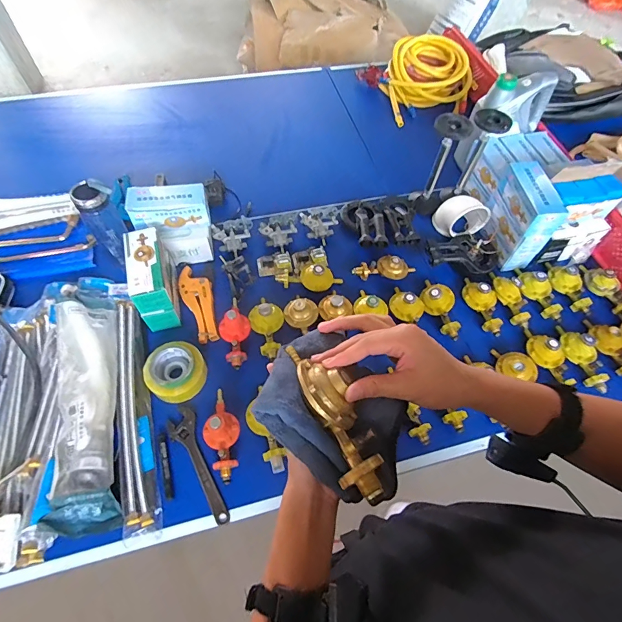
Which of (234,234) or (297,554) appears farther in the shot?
(234,234)

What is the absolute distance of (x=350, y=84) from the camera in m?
1.539

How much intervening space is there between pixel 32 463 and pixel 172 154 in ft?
3.117

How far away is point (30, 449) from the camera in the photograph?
2.453 feet

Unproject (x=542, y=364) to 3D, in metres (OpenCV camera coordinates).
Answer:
(0.553, 0.127, 0.910)

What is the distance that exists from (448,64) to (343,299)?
1.183 meters

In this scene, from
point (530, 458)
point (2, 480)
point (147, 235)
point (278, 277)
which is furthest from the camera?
point (278, 277)

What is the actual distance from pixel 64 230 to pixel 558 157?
4.688ft

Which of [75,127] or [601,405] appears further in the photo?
[75,127]

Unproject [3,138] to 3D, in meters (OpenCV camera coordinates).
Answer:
(-1.127, -0.632, 1.397)

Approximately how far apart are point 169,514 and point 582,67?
2201 millimetres

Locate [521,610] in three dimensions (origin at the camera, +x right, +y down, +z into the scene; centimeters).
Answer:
(13.7, 19.5, 24.8)

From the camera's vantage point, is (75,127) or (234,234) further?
(75,127)

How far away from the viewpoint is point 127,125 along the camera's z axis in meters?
1.402

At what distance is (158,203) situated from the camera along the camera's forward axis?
0.936 metres

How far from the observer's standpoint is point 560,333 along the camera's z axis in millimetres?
979

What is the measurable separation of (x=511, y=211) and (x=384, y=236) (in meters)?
0.327

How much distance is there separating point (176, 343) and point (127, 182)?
2.082ft

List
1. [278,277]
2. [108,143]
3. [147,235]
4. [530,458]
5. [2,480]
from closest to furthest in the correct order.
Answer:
[530,458]
[2,480]
[147,235]
[278,277]
[108,143]

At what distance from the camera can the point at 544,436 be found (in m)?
0.405

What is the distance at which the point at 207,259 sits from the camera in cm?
104.0

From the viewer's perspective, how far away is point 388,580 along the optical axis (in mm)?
378

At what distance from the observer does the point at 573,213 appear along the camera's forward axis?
98.9 cm
